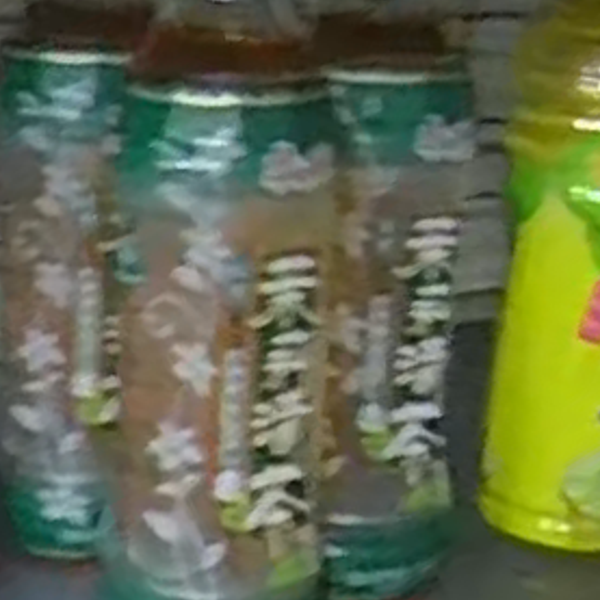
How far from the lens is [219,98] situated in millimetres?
360

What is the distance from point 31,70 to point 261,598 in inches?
6.92

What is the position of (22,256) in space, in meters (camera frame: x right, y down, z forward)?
(-0.088, -0.014, 0.445)

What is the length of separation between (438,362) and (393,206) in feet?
0.176

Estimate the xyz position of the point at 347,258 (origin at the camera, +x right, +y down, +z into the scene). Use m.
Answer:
(0.014, -0.012, 0.418)

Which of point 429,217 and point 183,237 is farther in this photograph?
point 429,217

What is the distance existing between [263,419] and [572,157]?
15.7cm

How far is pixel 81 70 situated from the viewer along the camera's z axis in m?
0.430

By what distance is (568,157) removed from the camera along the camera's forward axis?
475 millimetres

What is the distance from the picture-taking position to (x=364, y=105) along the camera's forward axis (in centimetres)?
41.1

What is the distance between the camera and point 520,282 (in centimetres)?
49.8

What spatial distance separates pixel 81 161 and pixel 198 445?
104 millimetres

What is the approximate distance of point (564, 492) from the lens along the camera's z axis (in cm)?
50.5

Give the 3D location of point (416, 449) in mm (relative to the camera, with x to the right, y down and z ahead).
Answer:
(37, 47, 447)

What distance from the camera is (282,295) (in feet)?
1.236

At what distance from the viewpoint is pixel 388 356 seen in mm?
433

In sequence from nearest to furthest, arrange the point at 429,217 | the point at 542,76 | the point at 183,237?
the point at 183,237 < the point at 429,217 < the point at 542,76

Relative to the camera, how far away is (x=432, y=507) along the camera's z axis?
453 mm

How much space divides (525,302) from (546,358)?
0.069 feet

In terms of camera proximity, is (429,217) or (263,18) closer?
(263,18)

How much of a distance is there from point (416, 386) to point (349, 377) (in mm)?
24

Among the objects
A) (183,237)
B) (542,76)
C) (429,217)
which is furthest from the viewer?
(542,76)
